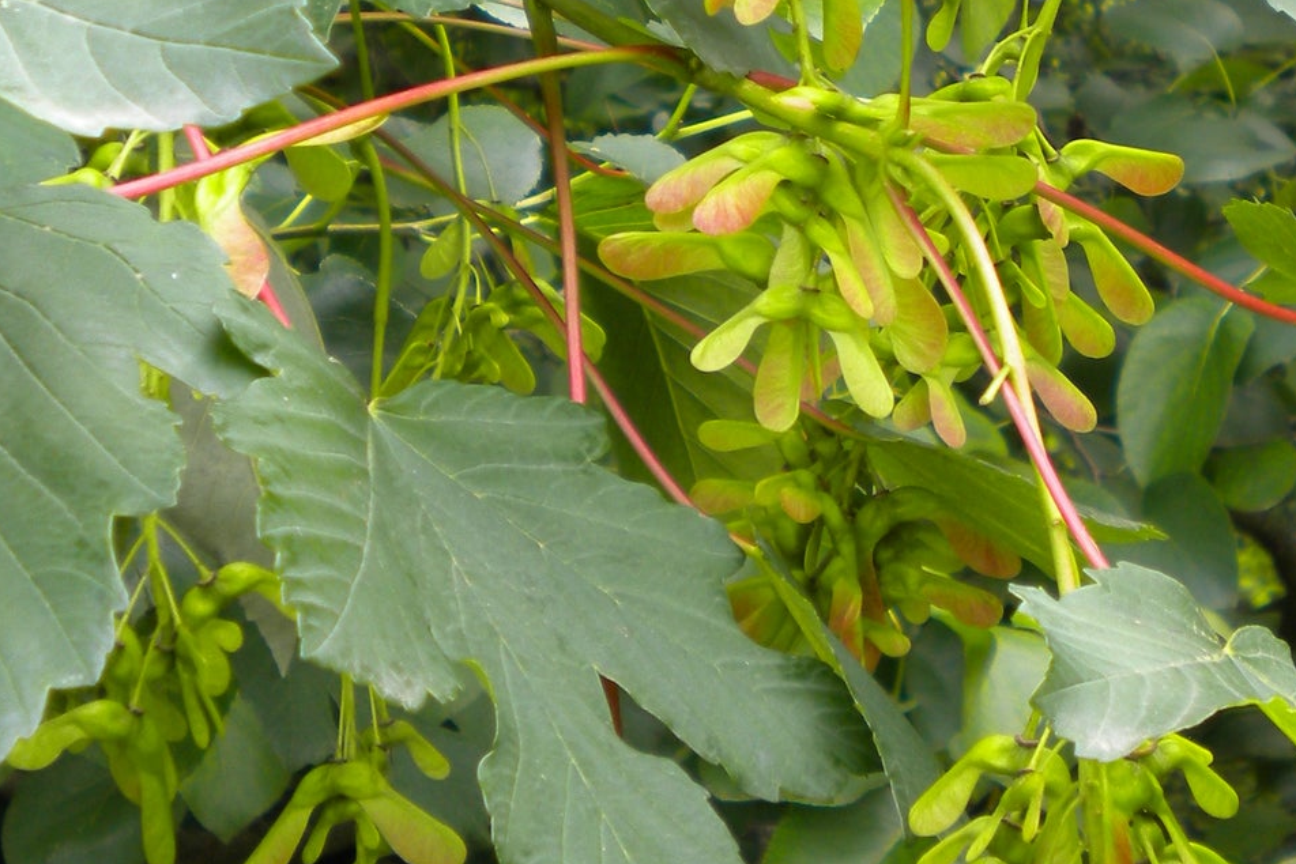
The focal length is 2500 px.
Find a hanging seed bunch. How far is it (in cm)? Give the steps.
Pixel: (892, 251)
Edge pixels: (603, 245), (1133, 272)
Apparent size = √((1133 - 603)² + (272 - 245)²) = 531 px
True size ≈ 8.8 cm
Distance = focal length × true size / apparent size = 2500 × 8.8 / 531 = 41.4 cm
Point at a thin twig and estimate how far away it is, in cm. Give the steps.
Pixel: (349, 120)
Edge pixels: (113, 188), (632, 52)
Apparent size = √((632 - 113)² + (188 - 52)²) = 537 px
True size ≈ 8.8 cm
Distance = focal length × true size / apparent size = 2500 × 8.8 / 537 = 41.0 cm
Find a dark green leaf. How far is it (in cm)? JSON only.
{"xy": [542, 633], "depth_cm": 40.5}
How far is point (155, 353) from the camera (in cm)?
37.0
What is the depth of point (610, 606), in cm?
41.2
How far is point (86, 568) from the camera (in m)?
0.36
